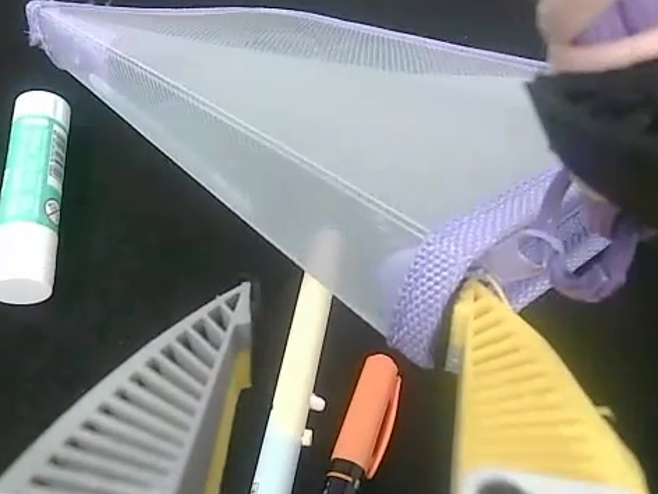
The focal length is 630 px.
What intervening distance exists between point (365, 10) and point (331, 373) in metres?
0.222

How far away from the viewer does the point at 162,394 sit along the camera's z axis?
98 millimetres

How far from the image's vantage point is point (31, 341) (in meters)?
0.222

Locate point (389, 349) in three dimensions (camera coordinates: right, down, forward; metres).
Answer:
(0.023, 0.038, 0.239)

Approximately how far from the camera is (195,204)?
0.264m

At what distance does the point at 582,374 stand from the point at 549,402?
16.6cm

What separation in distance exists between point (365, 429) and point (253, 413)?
0.039 metres

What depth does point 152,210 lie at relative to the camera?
0.259 m

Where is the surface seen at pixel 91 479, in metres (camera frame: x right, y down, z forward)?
(-0.029, 0.029, 0.081)

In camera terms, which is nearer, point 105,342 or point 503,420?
point 503,420

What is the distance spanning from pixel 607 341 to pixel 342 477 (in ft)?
0.407

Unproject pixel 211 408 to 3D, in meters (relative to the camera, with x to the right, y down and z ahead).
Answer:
(-0.018, 0.025, 0.101)

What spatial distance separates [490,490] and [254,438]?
0.489 feet

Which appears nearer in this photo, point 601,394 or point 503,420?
point 503,420

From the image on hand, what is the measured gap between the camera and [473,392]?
99mm

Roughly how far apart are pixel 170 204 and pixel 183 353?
164mm

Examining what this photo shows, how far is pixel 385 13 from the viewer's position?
35.9cm

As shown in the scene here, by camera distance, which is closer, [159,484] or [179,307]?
[159,484]

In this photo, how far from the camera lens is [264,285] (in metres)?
0.249

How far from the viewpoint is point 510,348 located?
110 millimetres

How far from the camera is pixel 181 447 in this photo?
0.292ft
